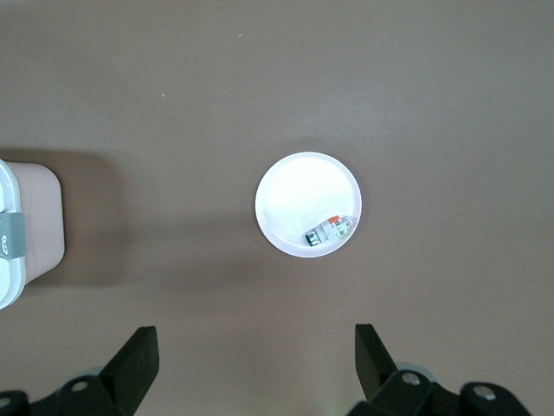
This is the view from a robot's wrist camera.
closer one? the spot at pixel (110, 358) / the spot at pixel (442, 48)
Format: JSON
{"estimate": "spot at pixel (442, 48)"}
What's the depth of the spot at pixel (424, 325) in this frame in cm? Format: JSON
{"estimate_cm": 61.2}
Distance between the spot at pixel (371, 123) and the spot at pixel (293, 17) please
(in cm) Format: JSON
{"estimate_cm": 21.9}
Range to the spot at pixel (288, 82) in cm? Format: JSON
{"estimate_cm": 56.6}
